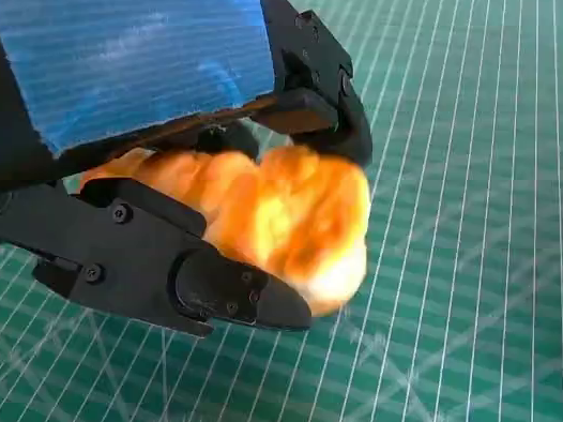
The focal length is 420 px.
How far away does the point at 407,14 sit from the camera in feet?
0.91

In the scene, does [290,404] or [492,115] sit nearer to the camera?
[290,404]

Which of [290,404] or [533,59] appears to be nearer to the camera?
[290,404]

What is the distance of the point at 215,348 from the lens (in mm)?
156

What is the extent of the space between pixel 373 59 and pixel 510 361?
0.18 metres

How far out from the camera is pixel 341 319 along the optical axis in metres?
0.16

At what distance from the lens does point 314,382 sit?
146mm

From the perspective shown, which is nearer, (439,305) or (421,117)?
(439,305)

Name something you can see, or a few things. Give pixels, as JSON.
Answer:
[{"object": "bread roll", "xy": [276, 209]}]

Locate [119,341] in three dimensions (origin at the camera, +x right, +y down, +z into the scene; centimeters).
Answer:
(-6.3, 5.0, 16.1)

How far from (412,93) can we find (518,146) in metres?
0.06

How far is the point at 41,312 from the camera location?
17.2 cm

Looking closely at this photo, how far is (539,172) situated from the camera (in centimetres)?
19.1

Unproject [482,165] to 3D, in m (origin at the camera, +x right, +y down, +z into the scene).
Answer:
(0.095, -0.021, 0.197)

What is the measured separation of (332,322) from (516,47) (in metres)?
0.20

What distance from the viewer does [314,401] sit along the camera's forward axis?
142mm

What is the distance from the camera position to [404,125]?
216 mm

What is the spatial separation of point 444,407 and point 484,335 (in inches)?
1.20
